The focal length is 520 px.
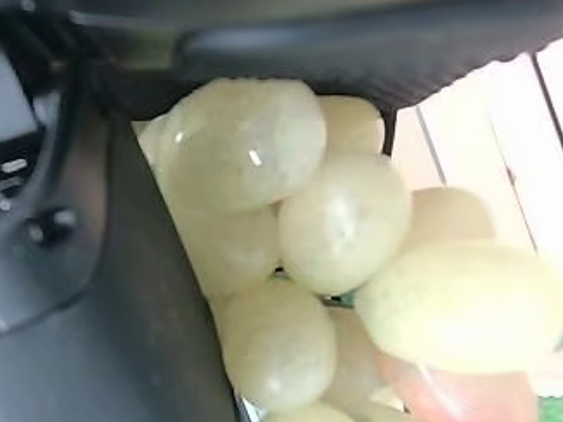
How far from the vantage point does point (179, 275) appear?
2.93 inches

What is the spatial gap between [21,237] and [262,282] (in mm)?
46

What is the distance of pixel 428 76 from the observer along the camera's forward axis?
0.078 m

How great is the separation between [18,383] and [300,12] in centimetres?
5.5

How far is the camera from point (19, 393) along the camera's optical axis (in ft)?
0.201

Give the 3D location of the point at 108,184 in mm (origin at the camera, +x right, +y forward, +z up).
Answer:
(-21, 61, 3)

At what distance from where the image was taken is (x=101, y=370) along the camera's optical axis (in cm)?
6.4

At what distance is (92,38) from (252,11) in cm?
1.8

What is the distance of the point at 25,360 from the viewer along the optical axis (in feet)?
0.196

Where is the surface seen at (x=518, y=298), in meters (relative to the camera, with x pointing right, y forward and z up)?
(0.035, 0.083, -0.013)

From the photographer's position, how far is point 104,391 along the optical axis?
66 mm

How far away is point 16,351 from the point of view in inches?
2.32

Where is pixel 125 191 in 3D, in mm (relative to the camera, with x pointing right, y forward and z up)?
(-20, 64, 3)

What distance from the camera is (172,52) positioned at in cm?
6.2

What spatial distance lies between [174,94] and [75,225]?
0.027 metres

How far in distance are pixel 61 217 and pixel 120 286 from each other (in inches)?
0.49

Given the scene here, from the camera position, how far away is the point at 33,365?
60 millimetres

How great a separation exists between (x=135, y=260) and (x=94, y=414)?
0.074 ft
